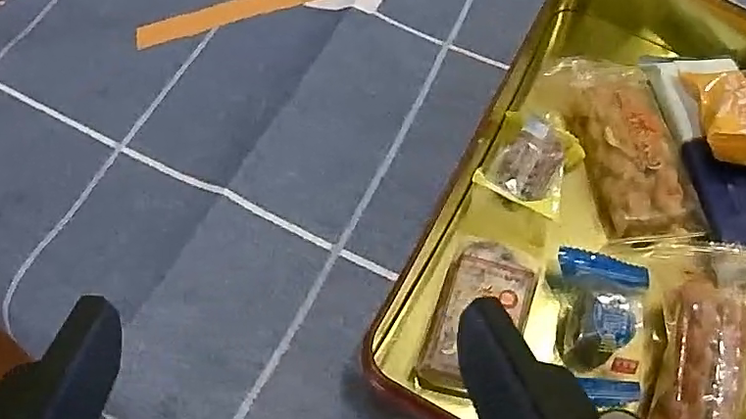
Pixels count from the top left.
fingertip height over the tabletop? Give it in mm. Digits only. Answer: 107
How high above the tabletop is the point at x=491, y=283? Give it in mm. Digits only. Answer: 25
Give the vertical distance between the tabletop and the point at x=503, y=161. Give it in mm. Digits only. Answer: 23
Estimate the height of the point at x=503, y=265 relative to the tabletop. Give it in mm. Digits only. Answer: 24
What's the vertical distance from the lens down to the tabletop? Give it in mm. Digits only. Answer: 234
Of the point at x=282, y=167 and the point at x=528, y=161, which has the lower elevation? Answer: point at x=282, y=167
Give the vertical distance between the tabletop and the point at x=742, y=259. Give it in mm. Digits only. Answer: 17
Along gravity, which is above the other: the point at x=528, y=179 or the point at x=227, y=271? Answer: point at x=528, y=179
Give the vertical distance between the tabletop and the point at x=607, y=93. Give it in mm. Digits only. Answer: 19
